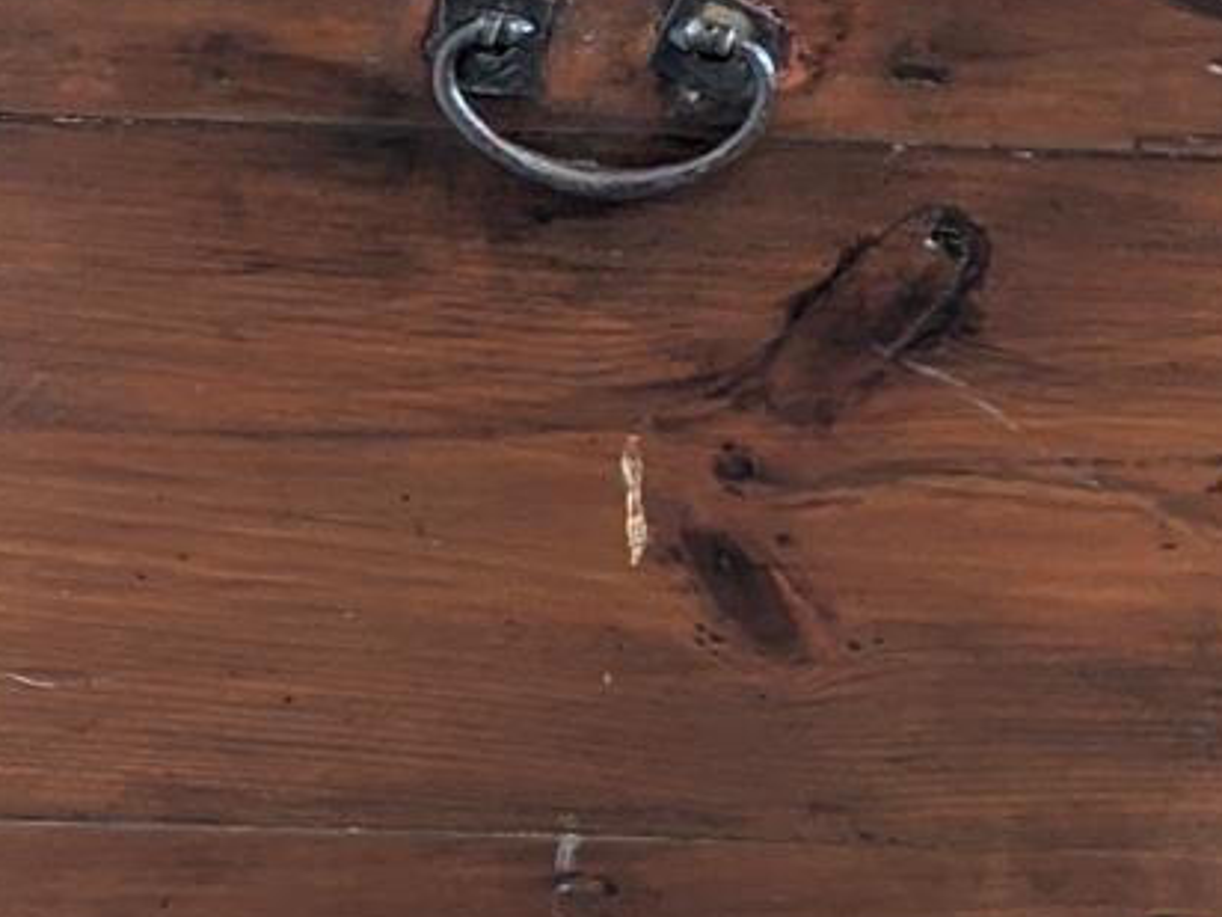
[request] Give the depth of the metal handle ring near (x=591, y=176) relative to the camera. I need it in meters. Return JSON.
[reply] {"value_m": 1.43}
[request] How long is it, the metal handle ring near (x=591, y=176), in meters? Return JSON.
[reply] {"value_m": 0.07}
